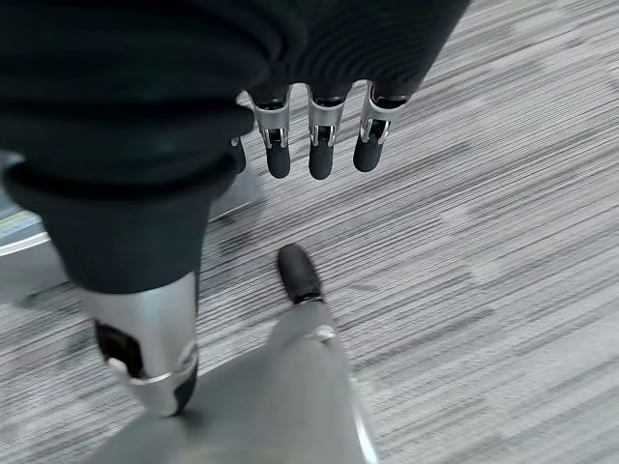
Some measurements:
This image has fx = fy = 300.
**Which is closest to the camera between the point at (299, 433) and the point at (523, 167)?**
point at (299, 433)

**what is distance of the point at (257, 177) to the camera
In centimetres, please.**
57.8

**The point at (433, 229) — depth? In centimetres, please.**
56.7

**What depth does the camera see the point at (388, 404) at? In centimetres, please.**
52.9

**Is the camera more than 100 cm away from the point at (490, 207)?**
No

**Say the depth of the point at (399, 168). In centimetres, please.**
58.6

